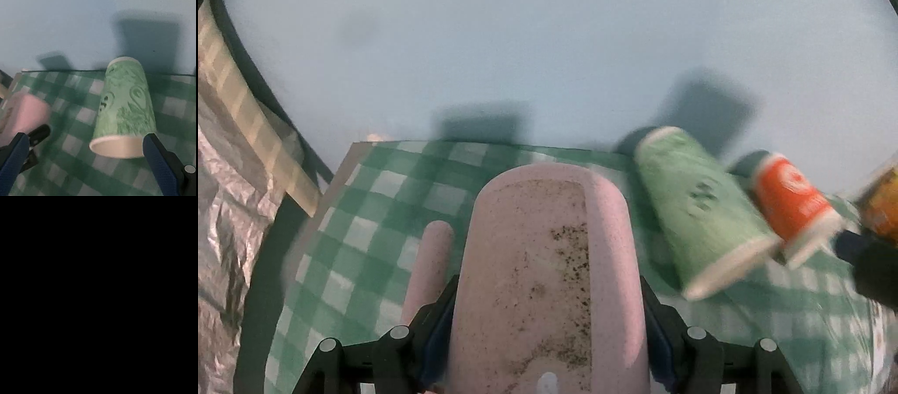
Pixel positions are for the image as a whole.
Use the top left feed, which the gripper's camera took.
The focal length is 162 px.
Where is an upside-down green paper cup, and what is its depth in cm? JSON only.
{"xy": [126, 109], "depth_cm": 16.0}
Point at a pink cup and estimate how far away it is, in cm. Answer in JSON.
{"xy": [24, 117], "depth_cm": 17.5}
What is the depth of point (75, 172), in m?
0.23
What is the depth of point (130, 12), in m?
0.19
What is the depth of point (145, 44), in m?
0.23
